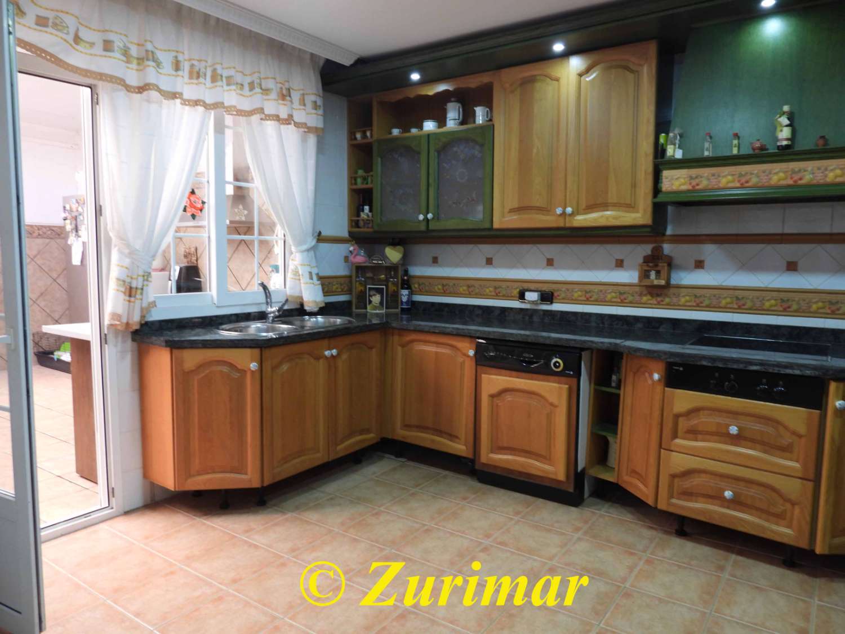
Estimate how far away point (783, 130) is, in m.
2.529
